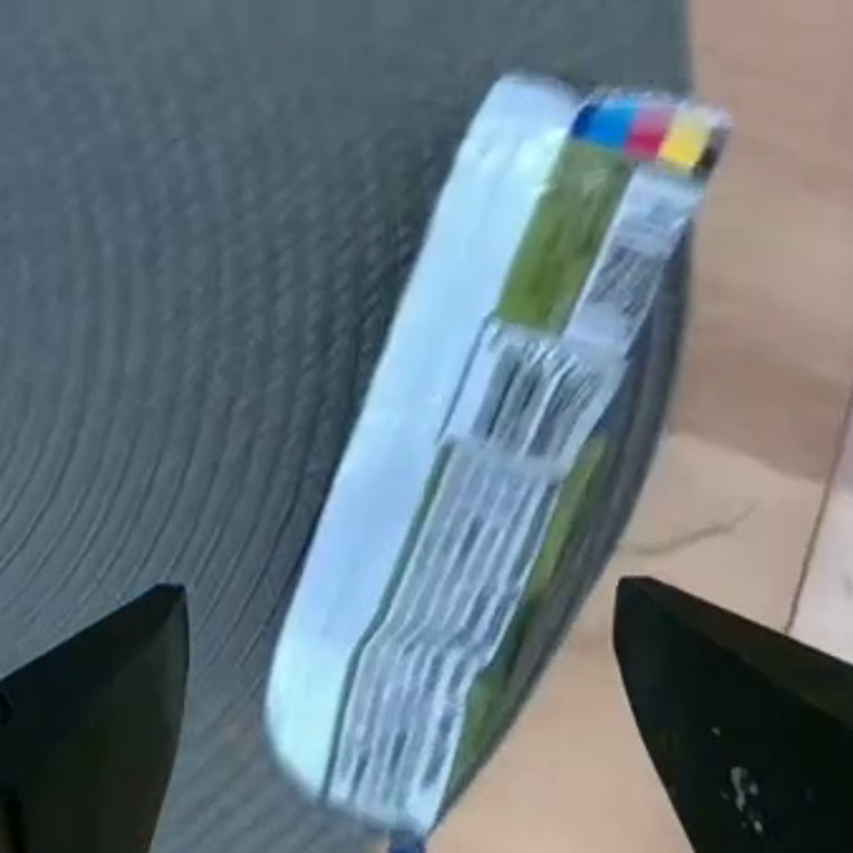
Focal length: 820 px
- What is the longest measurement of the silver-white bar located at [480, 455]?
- 122 mm.
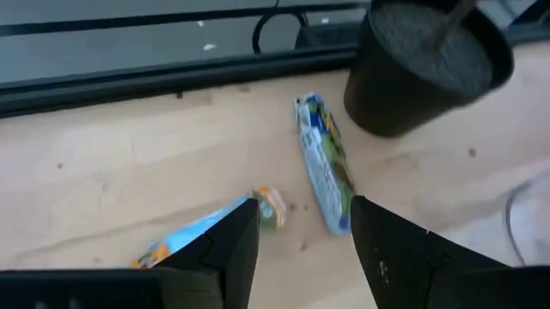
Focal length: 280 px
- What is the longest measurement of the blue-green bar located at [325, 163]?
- 131 mm.
